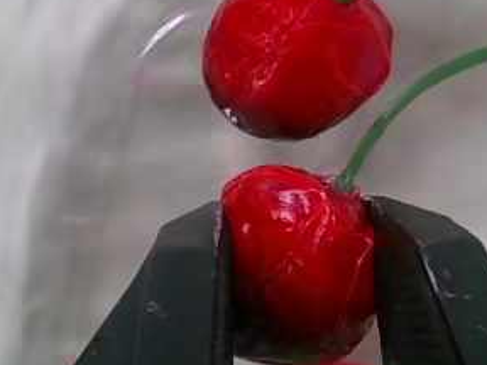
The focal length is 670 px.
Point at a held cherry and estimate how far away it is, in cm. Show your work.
Location: (298, 267)
Opposite edges: (290, 168), (318, 353)
Span in the image = sqrt((318 - 290)^2 + (353 - 168)^2) = 187 px
True span ≈ 2.6 cm
Depth = focal length * true span / span in the image = 670 * 2.6 / 187 = 9.3 cm
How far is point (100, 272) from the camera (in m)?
0.139
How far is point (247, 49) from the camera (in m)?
0.105
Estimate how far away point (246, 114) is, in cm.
10.9
